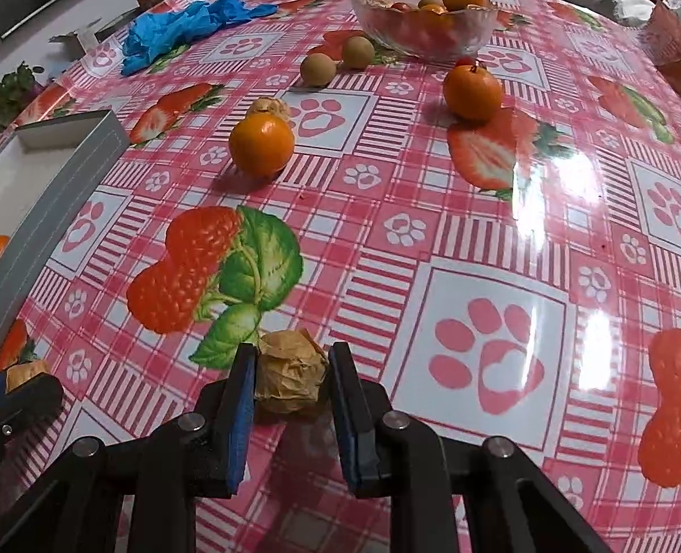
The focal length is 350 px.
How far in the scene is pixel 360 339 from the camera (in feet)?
0.447

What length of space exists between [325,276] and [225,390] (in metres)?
0.075

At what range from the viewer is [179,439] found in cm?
6.5

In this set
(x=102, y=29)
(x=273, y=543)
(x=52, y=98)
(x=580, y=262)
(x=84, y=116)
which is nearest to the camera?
(x=273, y=543)

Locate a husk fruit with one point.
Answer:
(270, 106)

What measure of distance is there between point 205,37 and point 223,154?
0.275m

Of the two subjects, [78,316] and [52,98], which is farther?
[52,98]

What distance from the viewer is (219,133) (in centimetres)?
21.9

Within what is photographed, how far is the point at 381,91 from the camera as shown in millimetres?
220

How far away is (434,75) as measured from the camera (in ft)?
0.748

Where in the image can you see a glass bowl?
(420,21)

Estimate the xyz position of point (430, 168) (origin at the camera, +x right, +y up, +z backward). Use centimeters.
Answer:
(4.9, 5.7, -17.8)

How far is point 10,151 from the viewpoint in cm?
25.0

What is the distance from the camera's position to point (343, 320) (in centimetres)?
14.1

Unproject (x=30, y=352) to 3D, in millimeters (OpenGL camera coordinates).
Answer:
(-183, -48, -146)

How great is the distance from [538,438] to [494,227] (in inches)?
3.75

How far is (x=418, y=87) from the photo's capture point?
219 millimetres

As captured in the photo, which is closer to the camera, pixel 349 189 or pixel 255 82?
pixel 349 189

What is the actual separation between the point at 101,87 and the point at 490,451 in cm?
50.8
